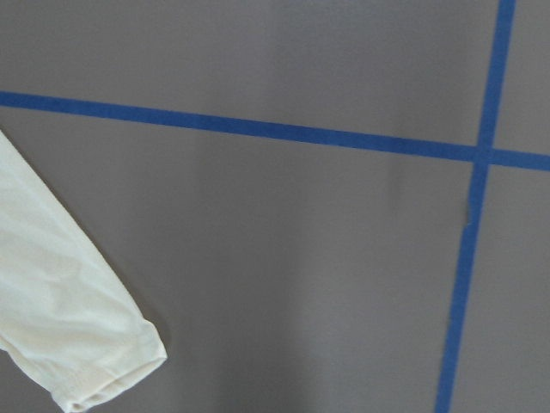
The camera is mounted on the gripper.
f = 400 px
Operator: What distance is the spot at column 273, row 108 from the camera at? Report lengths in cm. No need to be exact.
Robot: Its depth is about 26 centimetres.
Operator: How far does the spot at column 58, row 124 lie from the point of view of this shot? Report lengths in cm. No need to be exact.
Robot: 27 centimetres.
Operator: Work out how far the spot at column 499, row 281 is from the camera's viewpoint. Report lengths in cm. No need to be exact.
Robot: The camera is 26 centimetres from the spot at column 499, row 281.
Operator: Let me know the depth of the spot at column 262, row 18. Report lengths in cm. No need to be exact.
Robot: That's 25 centimetres.
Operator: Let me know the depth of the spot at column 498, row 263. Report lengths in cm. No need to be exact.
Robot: About 26 centimetres from the camera.
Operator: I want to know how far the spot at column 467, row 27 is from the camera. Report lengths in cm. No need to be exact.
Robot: Roughly 25 centimetres.
